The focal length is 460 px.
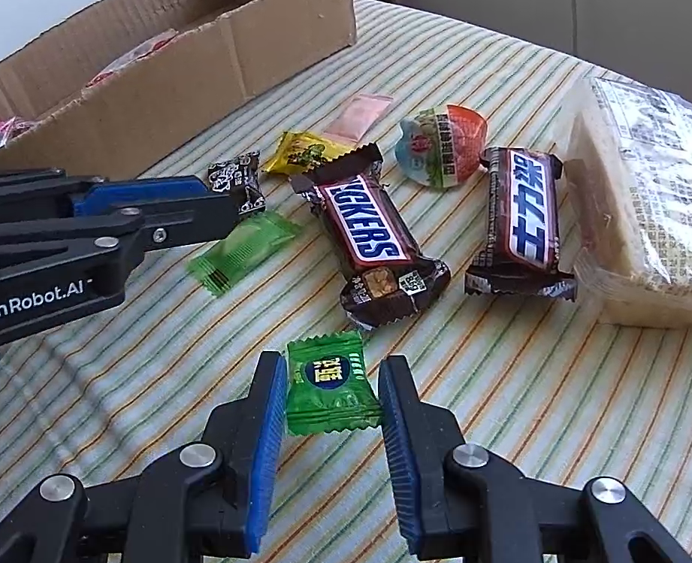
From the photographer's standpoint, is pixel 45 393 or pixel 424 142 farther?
pixel 424 142

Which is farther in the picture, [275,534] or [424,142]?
[424,142]

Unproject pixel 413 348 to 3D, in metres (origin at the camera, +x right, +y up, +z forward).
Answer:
(0.024, -0.023, 0.160)

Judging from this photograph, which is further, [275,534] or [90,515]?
[275,534]

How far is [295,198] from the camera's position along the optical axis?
0.21 meters

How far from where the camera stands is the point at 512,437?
13.6 centimetres

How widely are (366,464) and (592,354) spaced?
8.8 centimetres

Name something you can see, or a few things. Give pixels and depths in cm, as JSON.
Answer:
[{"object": "bright green candy", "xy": [328, 395], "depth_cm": 12.3}]

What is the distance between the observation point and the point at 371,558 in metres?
0.12

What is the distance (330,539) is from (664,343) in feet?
0.45

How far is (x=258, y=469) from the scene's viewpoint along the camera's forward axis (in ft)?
0.26

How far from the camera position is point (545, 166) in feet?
0.58

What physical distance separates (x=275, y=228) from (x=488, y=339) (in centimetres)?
9.8

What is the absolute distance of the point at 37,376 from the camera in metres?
0.16

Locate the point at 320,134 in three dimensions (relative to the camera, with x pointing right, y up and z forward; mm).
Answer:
(-13, 75, 229)

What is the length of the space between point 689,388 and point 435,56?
23.5 cm

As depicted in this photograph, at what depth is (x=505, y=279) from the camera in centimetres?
15.7

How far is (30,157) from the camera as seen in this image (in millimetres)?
171
